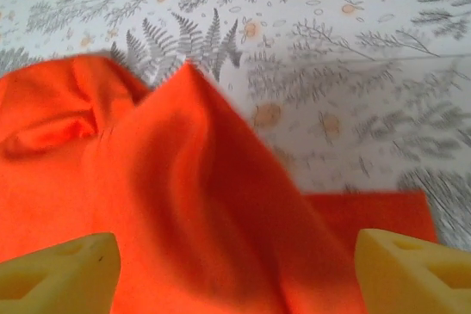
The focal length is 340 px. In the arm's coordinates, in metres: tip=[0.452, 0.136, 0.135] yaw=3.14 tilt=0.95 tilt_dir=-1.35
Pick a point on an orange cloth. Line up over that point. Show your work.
Orange cloth: pixel (69, 151)
Where the gripper would land: (300, 270)
Gap right in the picture ~ -0.146 m
Gap up in the picture ~ 0.080 m
Picture right, in the arm's axes = (cos(yaw), sin(yaw)) = (cos(3.14), sin(3.14)) = (-1.000, 0.002)
Picture up, in the arm's axes = (-sin(yaw), cos(yaw)) = (-0.002, -1.000)
Move = gap right * picture right + gap up * picture up = -0.146 * (-1.000, 0.002) + 0.080 * (-0.002, -1.000) = (0.146, -0.080) m
Target = tip + move = (0.452, 0.136) + (0.146, -0.080) = (0.598, 0.056) m
Length of the move = sqrt(0.146**2 + (-0.080)**2) = 0.166 m
Already lined up (within 0.02 m)? 0.166 >= 0.02, so no
